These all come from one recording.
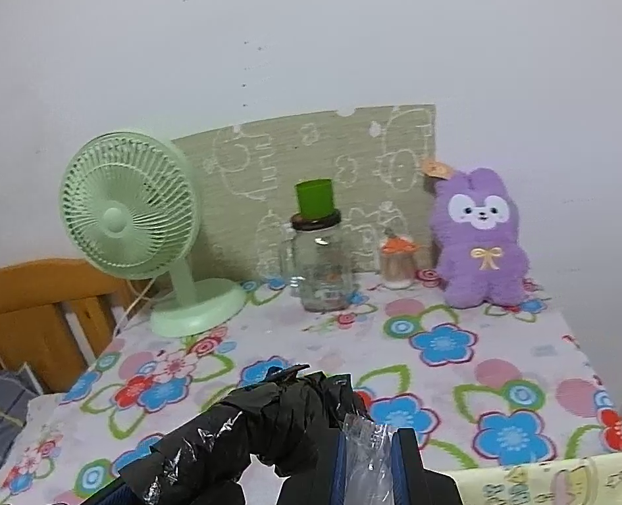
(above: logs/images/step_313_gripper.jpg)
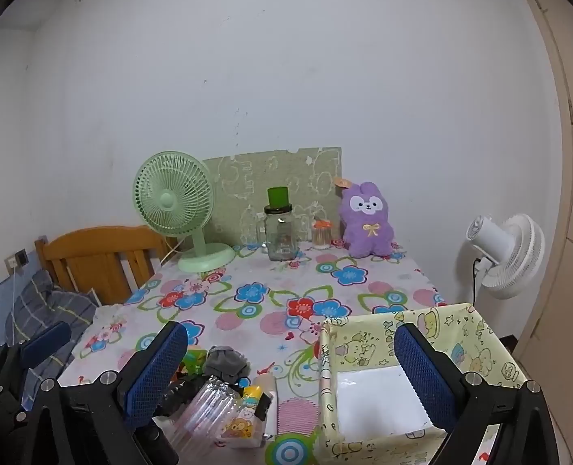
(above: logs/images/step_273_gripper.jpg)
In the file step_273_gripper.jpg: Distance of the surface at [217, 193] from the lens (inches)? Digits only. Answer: 29.9
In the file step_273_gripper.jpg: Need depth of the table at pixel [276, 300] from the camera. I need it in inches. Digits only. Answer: 18.9
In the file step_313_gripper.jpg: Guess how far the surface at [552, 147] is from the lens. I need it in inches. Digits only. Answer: 22.7
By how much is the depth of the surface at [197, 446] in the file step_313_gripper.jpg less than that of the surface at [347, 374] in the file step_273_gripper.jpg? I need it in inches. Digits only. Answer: 6.4
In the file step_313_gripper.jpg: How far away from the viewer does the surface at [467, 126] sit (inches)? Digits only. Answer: 23.6
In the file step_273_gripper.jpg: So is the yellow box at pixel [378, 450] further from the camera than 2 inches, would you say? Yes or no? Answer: Yes.
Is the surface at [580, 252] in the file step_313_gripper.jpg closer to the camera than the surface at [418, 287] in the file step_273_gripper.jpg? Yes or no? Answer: No.
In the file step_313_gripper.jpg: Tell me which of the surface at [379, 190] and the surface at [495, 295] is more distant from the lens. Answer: surface at [379, 190]
